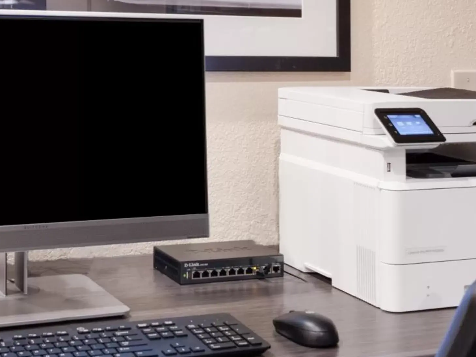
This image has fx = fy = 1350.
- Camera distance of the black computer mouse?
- 1.77 m
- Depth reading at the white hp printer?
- 1.95 m
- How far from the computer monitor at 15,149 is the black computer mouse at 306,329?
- 0.47 m
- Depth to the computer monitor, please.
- 1.88 m
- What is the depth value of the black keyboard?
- 1.70 m
